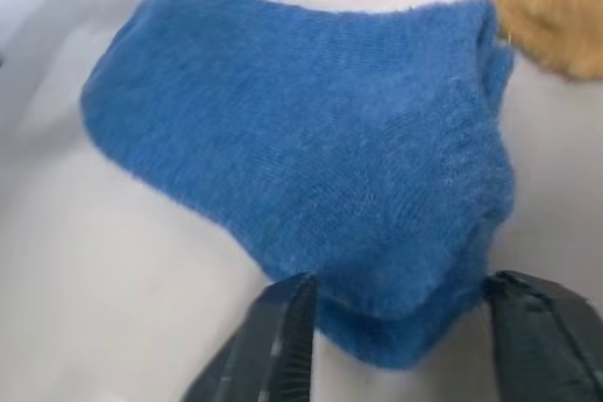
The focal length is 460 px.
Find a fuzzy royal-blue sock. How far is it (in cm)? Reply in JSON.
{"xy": [330, 157], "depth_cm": 11.6}
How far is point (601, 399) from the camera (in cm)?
6.1
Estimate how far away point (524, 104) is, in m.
0.125
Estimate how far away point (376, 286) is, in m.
0.102
